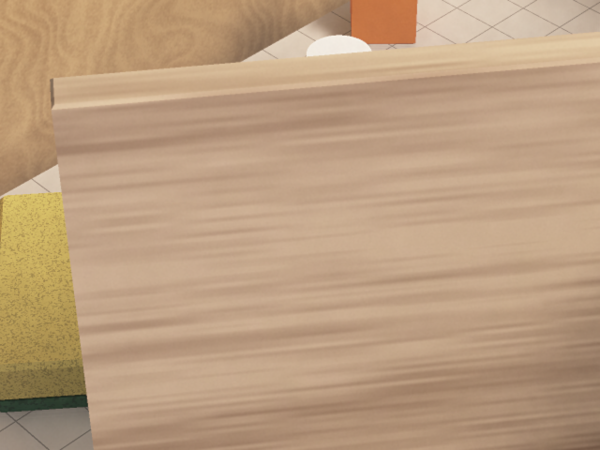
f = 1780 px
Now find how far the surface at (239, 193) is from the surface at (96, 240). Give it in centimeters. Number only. 4.3
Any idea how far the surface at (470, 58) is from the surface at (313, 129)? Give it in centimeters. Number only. 4.7
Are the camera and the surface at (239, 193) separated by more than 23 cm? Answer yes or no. yes
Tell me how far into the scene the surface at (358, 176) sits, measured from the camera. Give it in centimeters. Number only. 50.5
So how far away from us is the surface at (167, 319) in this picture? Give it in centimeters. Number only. 53.1
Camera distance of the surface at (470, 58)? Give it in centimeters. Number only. 49.0
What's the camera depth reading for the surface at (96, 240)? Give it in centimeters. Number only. 50.8
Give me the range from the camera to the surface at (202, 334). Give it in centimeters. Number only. 53.7
